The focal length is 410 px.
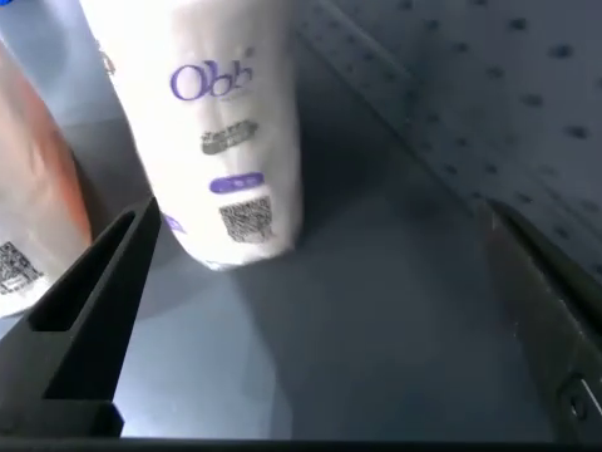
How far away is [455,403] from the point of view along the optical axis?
189mm

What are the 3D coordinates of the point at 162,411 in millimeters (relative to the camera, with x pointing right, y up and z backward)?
(-64, -86, -186)

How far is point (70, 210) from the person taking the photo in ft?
0.751

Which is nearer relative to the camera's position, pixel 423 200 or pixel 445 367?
pixel 445 367

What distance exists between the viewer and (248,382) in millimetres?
193

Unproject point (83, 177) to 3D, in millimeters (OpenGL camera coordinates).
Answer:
(-152, 33, -280)

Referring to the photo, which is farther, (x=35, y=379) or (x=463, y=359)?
(x=463, y=359)

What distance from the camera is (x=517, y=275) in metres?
0.103

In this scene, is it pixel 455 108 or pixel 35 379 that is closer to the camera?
pixel 35 379

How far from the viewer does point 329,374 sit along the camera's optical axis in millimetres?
195

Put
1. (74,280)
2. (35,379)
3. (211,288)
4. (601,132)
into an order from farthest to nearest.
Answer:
1. (211,288)
2. (601,132)
3. (74,280)
4. (35,379)

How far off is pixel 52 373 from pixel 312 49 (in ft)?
1.064

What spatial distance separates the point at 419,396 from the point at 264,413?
2.83 inches

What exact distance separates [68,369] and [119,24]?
10.5cm

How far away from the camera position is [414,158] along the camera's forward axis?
27.0 cm

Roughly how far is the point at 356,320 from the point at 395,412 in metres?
0.045

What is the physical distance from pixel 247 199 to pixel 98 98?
0.697 feet

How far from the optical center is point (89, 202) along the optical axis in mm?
267

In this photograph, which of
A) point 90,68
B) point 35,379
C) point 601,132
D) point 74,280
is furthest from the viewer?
point 90,68

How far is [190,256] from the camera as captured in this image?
23.2 cm

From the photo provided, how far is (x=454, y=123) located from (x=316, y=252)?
0.108 meters

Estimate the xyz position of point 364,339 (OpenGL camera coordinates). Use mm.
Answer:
(31, -57, -204)

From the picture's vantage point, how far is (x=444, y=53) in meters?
0.227
